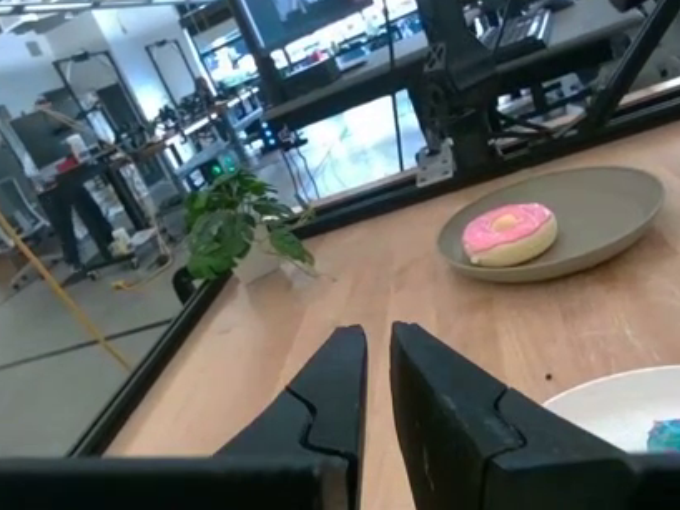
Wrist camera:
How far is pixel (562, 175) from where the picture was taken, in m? 0.556 metres.
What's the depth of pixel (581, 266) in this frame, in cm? 42.3 centimetres.
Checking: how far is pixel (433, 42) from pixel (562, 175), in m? 0.225 metres.
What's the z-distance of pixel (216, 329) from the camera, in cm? 61.7 centimetres.
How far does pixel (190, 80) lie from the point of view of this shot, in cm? 452.2 centimetres.
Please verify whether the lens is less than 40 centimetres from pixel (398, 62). No.
